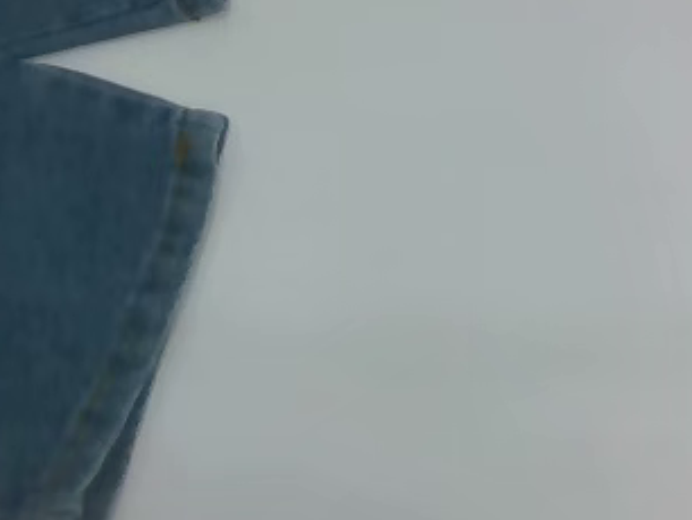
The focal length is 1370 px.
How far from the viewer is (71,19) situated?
1.839 feet

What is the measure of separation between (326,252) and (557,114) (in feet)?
0.361

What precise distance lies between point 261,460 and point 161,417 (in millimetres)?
37

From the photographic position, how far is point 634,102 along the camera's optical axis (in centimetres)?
53.9

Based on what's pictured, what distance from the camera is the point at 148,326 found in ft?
1.558

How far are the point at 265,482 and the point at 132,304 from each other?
0.276ft

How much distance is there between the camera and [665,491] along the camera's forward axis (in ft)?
1.465

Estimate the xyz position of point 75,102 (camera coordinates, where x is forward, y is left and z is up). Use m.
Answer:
(0.530, 0.105, 0.061)

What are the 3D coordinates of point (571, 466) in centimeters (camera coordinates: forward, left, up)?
(45.0, -7.3, -6.7)

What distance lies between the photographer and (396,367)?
46.8 cm

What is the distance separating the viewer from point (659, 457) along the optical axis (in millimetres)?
453

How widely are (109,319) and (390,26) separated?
6.83 inches

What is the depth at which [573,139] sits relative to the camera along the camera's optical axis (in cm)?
52.7

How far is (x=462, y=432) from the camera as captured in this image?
455mm

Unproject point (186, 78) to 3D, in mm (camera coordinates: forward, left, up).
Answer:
(541, 63, 72)

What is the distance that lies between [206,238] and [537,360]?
126 millimetres

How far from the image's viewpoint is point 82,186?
20.03 inches

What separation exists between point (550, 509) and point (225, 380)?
11.5 centimetres
